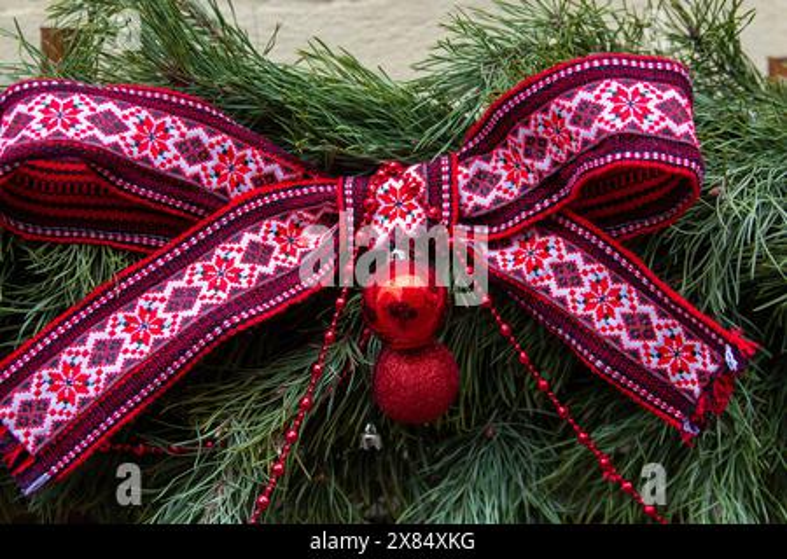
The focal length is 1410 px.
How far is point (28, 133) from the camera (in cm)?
94.4
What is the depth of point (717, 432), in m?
0.957
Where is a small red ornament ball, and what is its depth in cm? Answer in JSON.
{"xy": [404, 304], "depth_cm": 90.9}
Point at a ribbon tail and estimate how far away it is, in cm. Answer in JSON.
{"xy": [623, 320], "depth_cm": 94.7}
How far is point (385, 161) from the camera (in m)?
0.986
